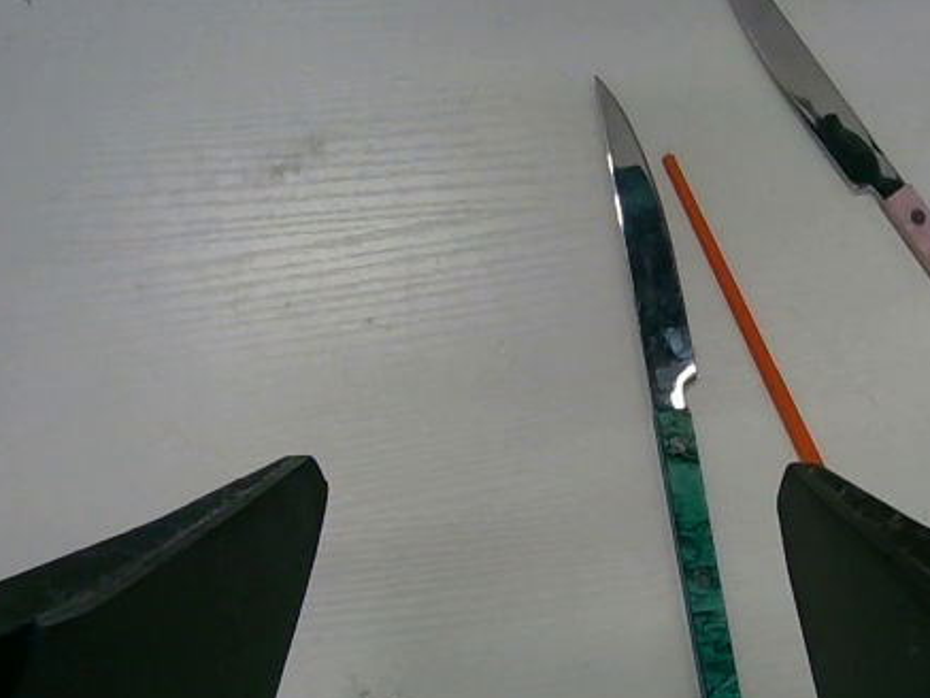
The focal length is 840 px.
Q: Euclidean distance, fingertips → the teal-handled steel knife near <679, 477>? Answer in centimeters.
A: 14.1cm
